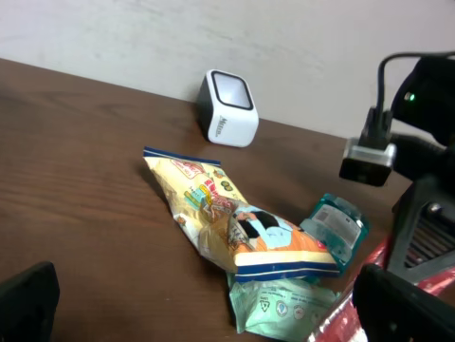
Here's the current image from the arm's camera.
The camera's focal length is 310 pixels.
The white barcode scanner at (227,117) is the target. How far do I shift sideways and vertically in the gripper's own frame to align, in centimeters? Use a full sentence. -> To line the gripper up with the white barcode scanner at (227,117) in its own frame, it should move 3.7 centimeters to the right and 6.6 centimeters down.
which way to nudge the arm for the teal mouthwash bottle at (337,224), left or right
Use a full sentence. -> To bring the tool in line with the teal mouthwash bottle at (337,224), nudge it right.
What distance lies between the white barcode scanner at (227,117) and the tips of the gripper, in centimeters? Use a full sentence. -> The white barcode scanner at (227,117) lies roughly 41.4 centimeters from the fingertips.
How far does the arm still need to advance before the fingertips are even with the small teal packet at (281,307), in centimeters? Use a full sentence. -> The forward offset of the small teal packet at (281,307) from the gripper's fingertips along the tool axis is 11.2 centimeters.
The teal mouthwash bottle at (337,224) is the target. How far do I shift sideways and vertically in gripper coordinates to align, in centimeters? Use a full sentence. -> The alignment correction needed for the teal mouthwash bottle at (337,224) in the gripper frame is 16.6 centimeters to the right and 15.5 centimeters down.
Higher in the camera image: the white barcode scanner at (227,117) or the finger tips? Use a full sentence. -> The white barcode scanner at (227,117) is higher in the camera image.
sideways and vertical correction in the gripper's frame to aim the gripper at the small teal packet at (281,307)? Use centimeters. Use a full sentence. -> In the gripper's own frame, pointing the fingers straight at the small teal packet at (281,307) calls for a shift of 6.6 centimeters to the right and 14.5 centimeters down.
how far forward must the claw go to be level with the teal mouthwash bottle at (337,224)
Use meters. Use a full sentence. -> In the pointing direction, the distance still to close between the jaws and the teal mouthwash bottle at (337,224) is 0.243 meters.
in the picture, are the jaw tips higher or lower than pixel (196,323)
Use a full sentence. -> The jaw tips are higher in the picture.
